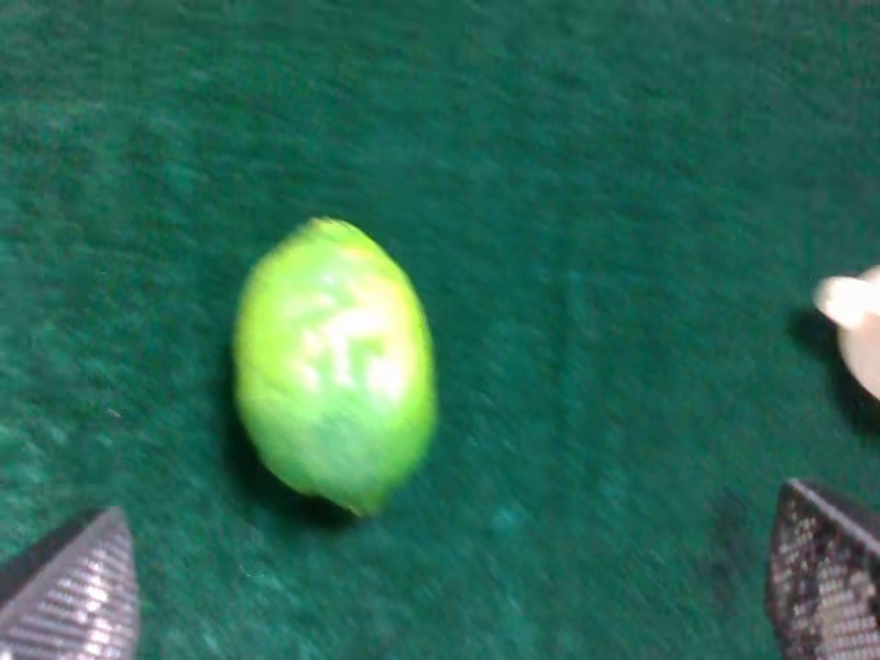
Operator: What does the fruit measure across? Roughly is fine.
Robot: 6 cm
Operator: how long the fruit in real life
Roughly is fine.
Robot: 8 cm
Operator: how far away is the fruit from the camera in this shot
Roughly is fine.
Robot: 23 cm
